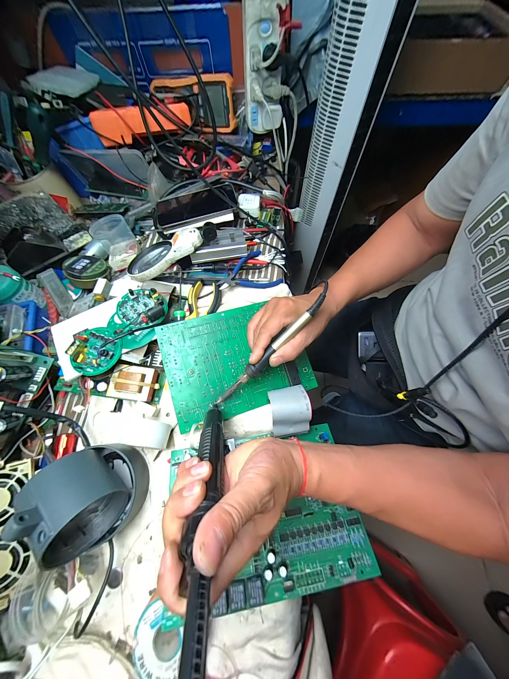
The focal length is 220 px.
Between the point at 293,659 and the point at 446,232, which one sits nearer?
the point at 293,659

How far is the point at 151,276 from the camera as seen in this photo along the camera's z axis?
0.372 meters

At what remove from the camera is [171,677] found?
0.210m

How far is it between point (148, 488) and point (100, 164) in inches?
22.87

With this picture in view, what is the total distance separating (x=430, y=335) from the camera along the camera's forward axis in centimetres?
30.1

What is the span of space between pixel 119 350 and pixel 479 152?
48.9 cm

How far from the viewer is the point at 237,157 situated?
1.668 ft

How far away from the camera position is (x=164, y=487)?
29.8cm

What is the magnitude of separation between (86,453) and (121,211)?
0.454 m

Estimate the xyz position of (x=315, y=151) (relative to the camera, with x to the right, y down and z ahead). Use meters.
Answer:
(0.165, -0.510, 0.593)

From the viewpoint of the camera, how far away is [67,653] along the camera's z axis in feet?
0.771

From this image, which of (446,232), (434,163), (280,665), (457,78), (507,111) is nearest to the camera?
(507,111)

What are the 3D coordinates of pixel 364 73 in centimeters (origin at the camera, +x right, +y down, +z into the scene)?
(21.2, -51.2, 42.2)

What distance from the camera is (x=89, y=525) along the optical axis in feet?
0.833

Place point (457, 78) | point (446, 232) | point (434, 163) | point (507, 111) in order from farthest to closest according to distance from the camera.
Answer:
point (434, 163) > point (457, 78) > point (446, 232) > point (507, 111)

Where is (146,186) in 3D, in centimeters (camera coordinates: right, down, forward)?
(-22.9, -32.4, 46.4)

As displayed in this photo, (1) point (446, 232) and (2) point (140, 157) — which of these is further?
(2) point (140, 157)

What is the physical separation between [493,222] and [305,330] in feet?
0.687

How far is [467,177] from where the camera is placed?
0.805 feet

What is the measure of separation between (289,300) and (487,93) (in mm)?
810

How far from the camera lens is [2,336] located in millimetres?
329

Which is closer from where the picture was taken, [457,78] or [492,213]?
[492,213]

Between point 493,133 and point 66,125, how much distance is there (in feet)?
2.143
